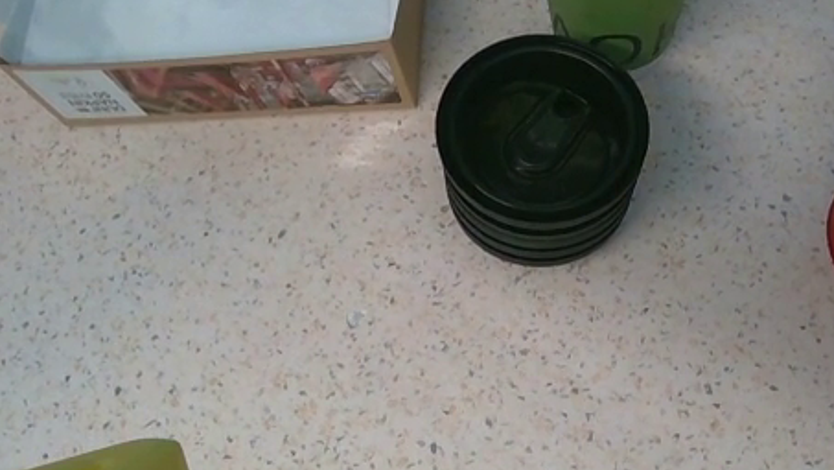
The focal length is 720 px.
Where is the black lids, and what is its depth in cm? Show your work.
Position in the image: (542, 142)
Opposite edges: (499, 257), (572, 40)
Size in the image = sqrt((572 - 499)^2 + (257 - 40)^2) = 229 px
Real size ≈ 10.2 cm
Distance from the camera = focal length * real size / size in the image = 720 * 10.2 / 229 = 32.1 cm
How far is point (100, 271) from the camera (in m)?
0.370
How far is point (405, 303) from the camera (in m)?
0.349
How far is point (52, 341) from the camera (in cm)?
35.4
